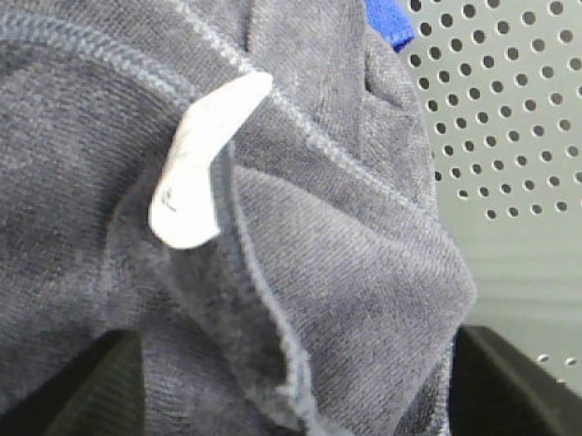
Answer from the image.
**The towel seen at column 54, row 185 is how far from the camera? Answer in cm.**
approximately 13.6 centimeters

**The grey perforated basket seen at column 553, row 123 is how far from the camera? Answer in cm.**
approximately 23.5 centimeters

**Point column 215, row 318 is how far from the camera? Answer in cm.**
approximately 10.9 centimeters

